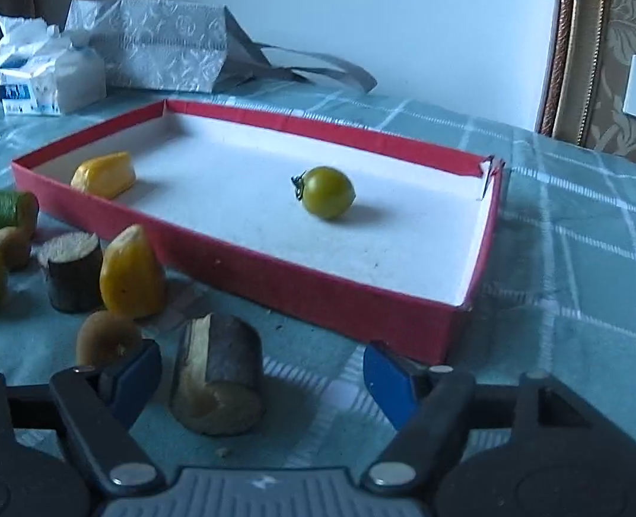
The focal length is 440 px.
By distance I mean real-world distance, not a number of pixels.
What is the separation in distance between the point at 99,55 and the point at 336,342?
517 millimetres

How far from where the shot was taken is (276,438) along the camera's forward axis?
0.158 meters

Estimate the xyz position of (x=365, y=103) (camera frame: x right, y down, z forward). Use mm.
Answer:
(65, -198, 545)

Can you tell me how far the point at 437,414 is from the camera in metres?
0.076

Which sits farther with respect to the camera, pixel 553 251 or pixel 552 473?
pixel 553 251

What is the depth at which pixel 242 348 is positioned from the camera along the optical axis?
15.6 cm

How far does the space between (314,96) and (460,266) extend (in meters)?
0.381

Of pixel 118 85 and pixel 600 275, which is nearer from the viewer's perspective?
pixel 600 275

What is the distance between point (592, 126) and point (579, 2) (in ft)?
0.604

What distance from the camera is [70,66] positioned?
451 mm

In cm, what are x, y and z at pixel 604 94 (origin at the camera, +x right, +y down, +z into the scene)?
(43.4, -23.1, 52.2)

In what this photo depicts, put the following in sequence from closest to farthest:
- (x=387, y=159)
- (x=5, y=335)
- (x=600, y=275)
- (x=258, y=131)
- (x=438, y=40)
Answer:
(x=5, y=335) → (x=600, y=275) → (x=387, y=159) → (x=258, y=131) → (x=438, y=40)

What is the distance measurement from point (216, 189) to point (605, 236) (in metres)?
0.316

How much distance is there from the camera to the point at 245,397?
0.145 meters

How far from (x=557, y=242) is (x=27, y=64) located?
24.22 inches

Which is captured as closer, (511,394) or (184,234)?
(511,394)

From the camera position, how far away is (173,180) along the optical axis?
0.322 meters

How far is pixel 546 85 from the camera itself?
21.38 inches

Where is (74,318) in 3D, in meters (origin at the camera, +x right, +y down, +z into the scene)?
(-0.121, 0.031, 0.197)

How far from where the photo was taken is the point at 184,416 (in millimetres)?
147

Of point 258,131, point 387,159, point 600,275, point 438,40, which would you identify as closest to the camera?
point 600,275

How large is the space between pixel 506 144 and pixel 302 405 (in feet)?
1.372

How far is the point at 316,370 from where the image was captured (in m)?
0.188
